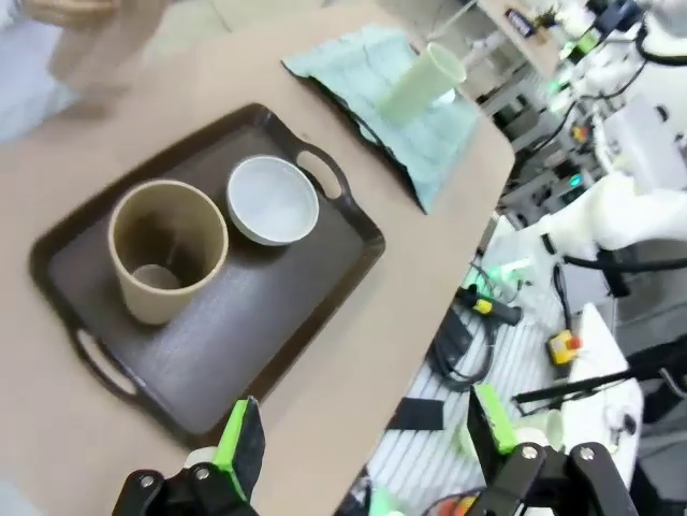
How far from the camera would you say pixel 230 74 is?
21.45 inches

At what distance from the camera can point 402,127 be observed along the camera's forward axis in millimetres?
712

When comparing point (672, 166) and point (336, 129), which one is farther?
point (672, 166)

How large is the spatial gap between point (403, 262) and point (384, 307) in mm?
88

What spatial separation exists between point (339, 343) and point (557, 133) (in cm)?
209.8

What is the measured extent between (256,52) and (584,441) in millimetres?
1186

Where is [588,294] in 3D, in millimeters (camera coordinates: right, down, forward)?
(1635, 194, 2237)

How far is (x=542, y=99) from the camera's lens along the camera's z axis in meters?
1.91

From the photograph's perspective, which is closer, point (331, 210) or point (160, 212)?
point (160, 212)

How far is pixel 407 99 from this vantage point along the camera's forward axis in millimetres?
647

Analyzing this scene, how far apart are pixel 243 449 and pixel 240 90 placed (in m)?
0.56

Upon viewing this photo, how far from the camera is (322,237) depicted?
530mm

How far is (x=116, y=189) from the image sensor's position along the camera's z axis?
1.242 ft

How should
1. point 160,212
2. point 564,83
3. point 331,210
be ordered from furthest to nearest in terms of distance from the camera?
point 564,83 > point 331,210 > point 160,212

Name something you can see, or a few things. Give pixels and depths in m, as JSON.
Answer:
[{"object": "brown tray", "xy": [322, 258], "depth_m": 0.518}]

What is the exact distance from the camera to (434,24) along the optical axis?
10.573ft

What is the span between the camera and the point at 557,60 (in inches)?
86.15

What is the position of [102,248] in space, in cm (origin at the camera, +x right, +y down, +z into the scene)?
(-26.2, -1.7, 36.9)
